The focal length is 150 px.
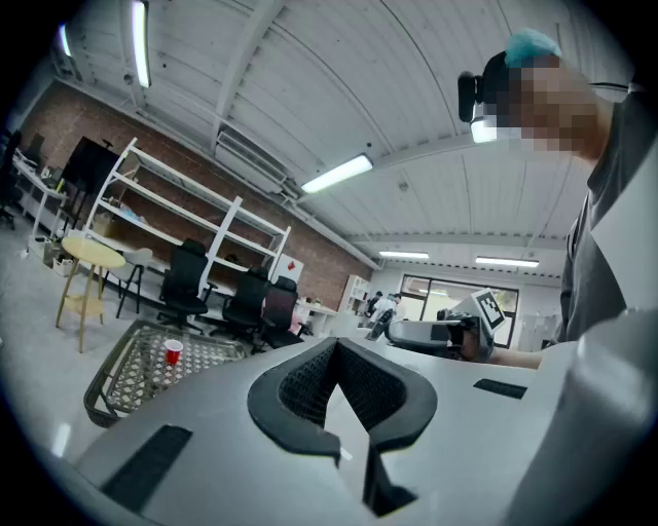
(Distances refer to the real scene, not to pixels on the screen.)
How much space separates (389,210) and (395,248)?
169.1 centimetres

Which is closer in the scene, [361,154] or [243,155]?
[361,154]

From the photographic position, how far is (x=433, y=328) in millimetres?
169

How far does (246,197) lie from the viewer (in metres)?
2.59

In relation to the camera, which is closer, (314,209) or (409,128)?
(409,128)

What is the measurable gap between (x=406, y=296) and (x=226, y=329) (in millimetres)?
4612

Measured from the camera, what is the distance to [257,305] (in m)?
2.08

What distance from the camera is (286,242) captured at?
3216 millimetres

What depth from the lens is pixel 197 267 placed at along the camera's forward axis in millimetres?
1642

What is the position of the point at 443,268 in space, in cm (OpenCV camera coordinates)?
(313.3, 20.4, 378.4)

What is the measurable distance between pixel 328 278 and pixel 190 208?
3.36 metres

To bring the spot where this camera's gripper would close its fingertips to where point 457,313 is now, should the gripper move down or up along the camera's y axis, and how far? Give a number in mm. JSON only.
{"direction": "down", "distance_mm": 29}

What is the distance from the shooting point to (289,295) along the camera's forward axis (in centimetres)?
203.1

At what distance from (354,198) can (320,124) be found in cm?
135.1

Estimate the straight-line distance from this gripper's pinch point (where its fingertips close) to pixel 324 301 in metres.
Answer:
4.04

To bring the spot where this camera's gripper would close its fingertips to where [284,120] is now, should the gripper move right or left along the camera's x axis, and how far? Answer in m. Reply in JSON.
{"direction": "left", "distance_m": 0.568}

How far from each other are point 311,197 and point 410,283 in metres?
3.83

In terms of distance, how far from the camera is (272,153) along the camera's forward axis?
195.4cm

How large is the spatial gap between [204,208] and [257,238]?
1.10m

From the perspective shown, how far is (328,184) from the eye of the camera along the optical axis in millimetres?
1931

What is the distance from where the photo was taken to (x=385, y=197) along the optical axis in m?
2.29

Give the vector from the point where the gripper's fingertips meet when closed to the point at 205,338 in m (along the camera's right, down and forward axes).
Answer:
(-0.692, 0.367, 0.548)

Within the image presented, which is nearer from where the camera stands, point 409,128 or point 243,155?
point 409,128

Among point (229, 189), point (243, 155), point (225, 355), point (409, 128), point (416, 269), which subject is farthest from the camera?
point (416, 269)

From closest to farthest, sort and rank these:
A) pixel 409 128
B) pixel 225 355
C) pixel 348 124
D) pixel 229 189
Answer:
pixel 225 355 < pixel 409 128 < pixel 348 124 < pixel 229 189

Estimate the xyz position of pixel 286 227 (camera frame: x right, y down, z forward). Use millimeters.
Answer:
(-948, -721, 3199)

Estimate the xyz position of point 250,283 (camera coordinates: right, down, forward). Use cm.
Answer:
(-117.6, 31.8, 211.4)
